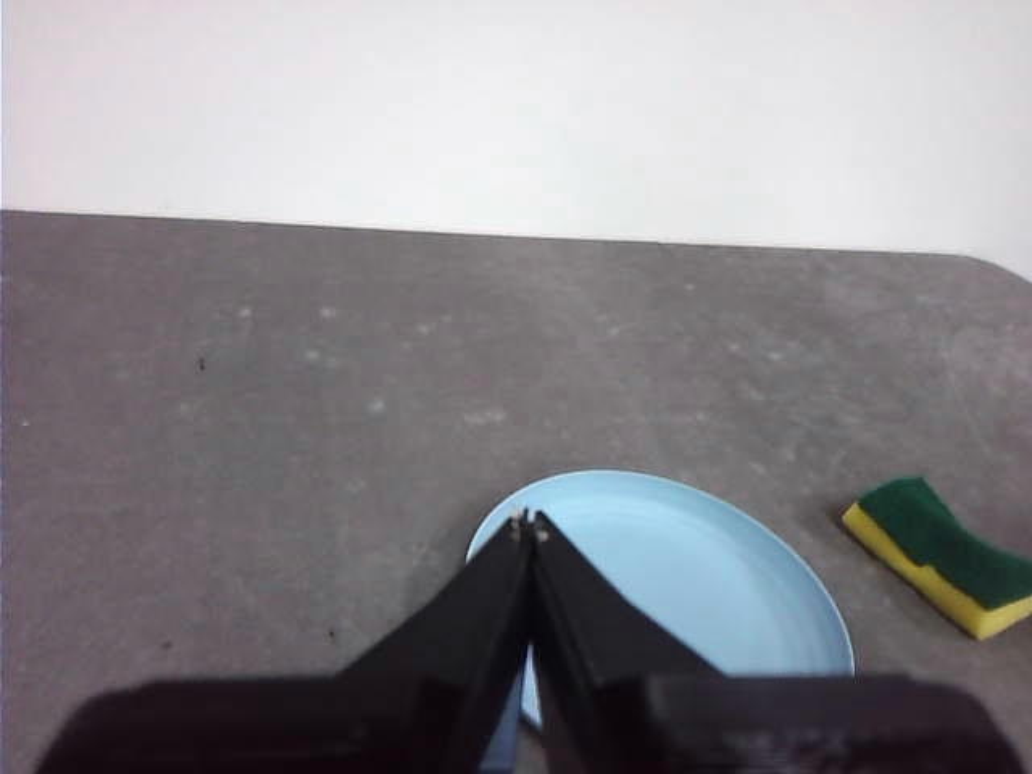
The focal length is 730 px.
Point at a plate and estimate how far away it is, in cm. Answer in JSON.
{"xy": [694, 565], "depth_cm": 43.6}
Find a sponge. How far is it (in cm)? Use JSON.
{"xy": [944, 553], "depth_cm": 44.3}
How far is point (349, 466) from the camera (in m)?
0.468
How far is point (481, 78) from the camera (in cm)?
73.8
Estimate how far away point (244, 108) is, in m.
0.698
